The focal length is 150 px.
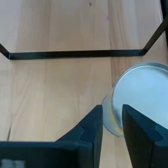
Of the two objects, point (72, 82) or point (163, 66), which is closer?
point (163, 66)

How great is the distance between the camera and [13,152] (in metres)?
0.037

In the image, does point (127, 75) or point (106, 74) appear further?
point (106, 74)

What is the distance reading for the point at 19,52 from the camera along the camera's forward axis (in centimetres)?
23.3

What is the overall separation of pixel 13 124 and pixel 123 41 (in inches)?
7.91

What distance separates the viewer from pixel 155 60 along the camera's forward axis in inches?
9.08

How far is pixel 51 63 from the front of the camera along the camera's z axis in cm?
23.0

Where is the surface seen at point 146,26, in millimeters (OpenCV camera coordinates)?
(106, -97, 247)

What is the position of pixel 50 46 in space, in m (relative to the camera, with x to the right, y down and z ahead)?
(-0.050, -0.058, 0.237)

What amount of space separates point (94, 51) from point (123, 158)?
0.158 meters

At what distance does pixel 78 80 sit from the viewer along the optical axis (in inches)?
8.75

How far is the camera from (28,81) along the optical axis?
222mm

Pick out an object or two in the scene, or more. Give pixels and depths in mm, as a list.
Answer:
- silver lid (151, 100): 119 mm

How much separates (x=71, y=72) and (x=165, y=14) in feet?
0.624

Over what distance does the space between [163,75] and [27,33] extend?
20.7cm

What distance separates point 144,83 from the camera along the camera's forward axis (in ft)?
0.403

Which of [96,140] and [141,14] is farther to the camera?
[141,14]

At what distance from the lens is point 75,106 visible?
0.212 m
